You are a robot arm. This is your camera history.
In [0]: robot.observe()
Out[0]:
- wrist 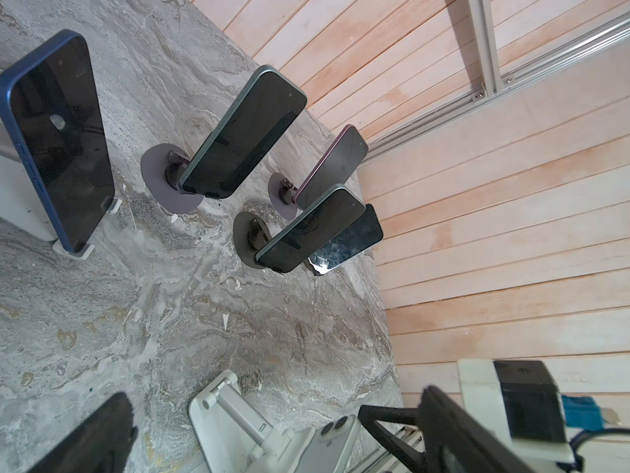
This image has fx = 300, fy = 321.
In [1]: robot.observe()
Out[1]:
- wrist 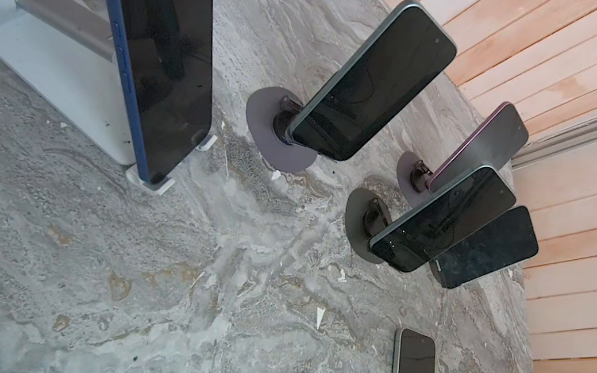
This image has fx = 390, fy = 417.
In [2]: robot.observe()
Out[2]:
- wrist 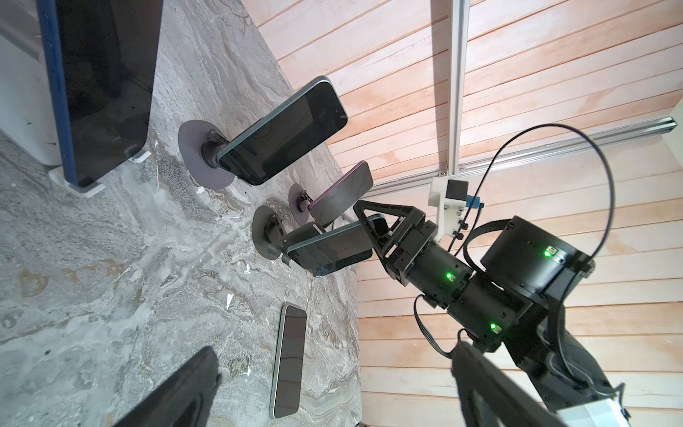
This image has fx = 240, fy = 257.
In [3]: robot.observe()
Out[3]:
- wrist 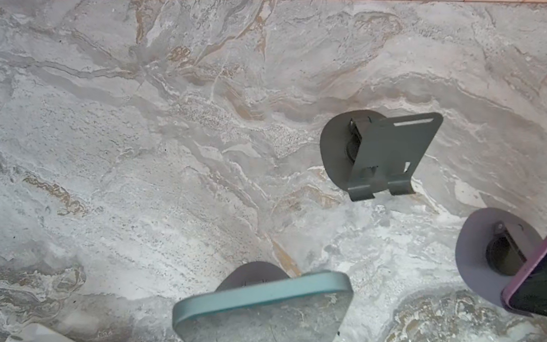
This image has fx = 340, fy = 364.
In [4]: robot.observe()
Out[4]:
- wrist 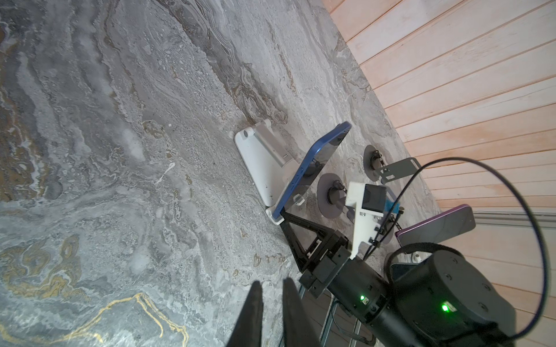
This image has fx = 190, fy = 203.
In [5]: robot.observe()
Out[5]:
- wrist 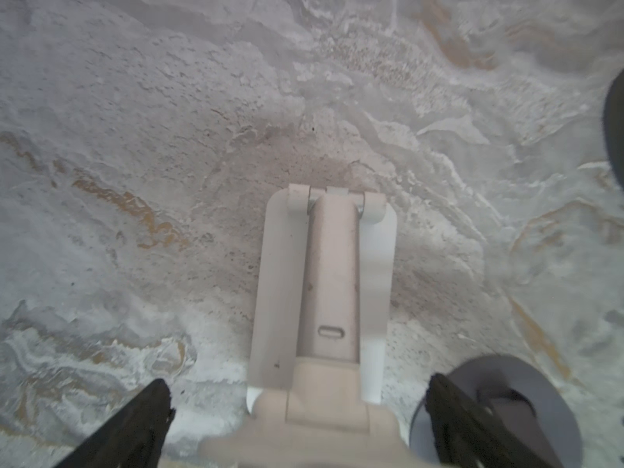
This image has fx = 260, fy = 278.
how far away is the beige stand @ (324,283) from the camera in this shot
99 mm.
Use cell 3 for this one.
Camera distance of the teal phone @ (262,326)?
139 mm.
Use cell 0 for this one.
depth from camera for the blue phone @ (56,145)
164 mm.
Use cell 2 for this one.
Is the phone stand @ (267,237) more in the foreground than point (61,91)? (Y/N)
N.
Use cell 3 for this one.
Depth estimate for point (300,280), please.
123 mm.
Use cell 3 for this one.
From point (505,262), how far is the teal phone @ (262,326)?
271 mm.
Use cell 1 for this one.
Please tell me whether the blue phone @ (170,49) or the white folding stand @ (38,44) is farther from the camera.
The white folding stand.
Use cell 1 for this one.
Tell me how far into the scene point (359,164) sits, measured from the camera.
469 mm.
